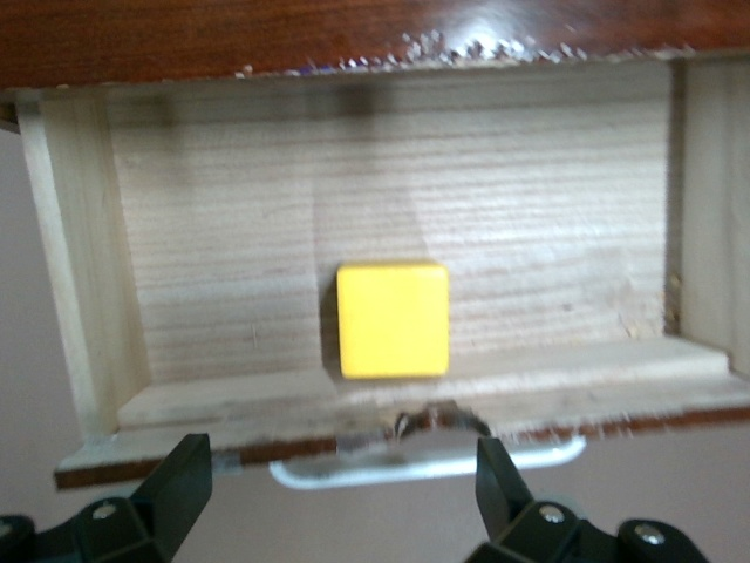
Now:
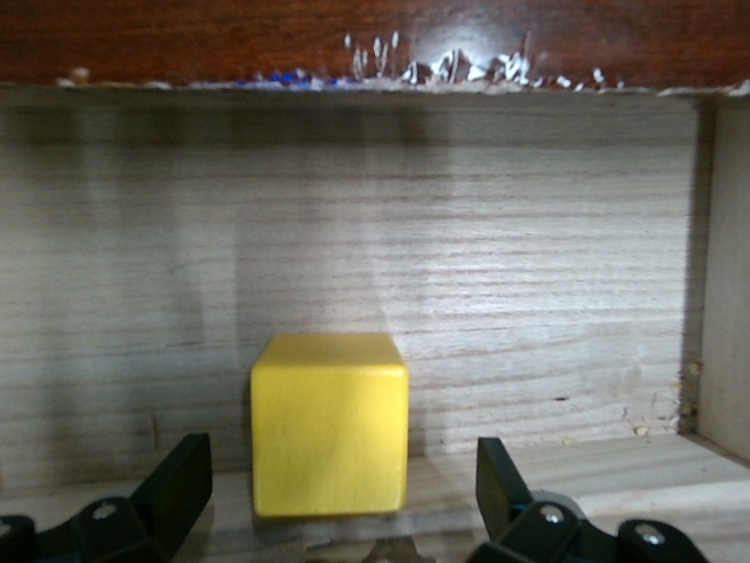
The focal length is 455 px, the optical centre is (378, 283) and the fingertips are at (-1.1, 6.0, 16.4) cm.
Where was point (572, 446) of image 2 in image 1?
[577, 346]
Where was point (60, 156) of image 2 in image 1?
[186, 133]
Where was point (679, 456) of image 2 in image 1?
[662, 348]
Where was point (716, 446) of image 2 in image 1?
[694, 341]
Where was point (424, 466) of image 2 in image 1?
[460, 360]
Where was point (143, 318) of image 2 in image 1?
[246, 252]
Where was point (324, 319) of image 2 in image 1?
[380, 249]
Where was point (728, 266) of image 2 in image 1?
[700, 198]
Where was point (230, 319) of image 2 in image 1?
[310, 251]
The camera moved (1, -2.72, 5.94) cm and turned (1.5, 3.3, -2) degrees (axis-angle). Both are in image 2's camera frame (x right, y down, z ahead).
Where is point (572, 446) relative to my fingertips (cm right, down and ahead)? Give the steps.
In image 1: (577, 346)
Lens distortion: small
Without the rotation = (577, 346) rotated by (-1.5, -3.3, 2) degrees = (545, 363)
Parallax in y = 363 - 446 = -83 px
Pixels from centre = 363 - 283 = 80 px
Depth = (focal length * move down - pixels from centre * move ahead) / parallax = (455 * (-2.72) - 80 * 5.94) / (-83) = (-1237.6 - 475.2) / (-83) = -1712.8 / (-83) = 20.6 cm
Right of the camera = (x - centre x) * depth / focal length = (572 - 378) * 20.6 / 455 = 8.8 cm
Down from the camera = (y - centre y) * depth / focal length = (446 - 283) * 20.6 / 455 = 7.4 cm
Offset = (right, down, depth) - fingertips = (8.8, 7.4, 20.6) - (-1.1, 6.0, 16.4) = (9.9, 1.4, 4.2) cm
Would closing now pinch that exact spot? no
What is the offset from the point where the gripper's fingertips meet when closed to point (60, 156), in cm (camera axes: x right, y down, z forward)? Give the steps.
In image 1: (186, 133)
Lens distortion: small
Without the rotation = (186, 133) rotated by (-1.5, -3.3, 2) degrees = (161, 135)
Parallax in x = 161 - 60 = 101 px
Pixels from centre = 161 - 378 = -217 px
Depth = (focal length * move right - pixels from centre * move ahead) / parallax = (455 * 1 - (-217) * 5.94) / 101 = (455 - (-1288.98)) / 101 = 1743.98 / 101 = 17.3 cm
Right of the camera ≈ -12.3 cm
Down from the camera ≈ -4.9 cm
Offset = (right, down, depth) - fingertips = (-12.3, -4.9, 17.3) - (-1.1, 6.0, 16.4) = (-11.2, -10.9, 0.9) cm
Would closing now pinch that exact spot? no
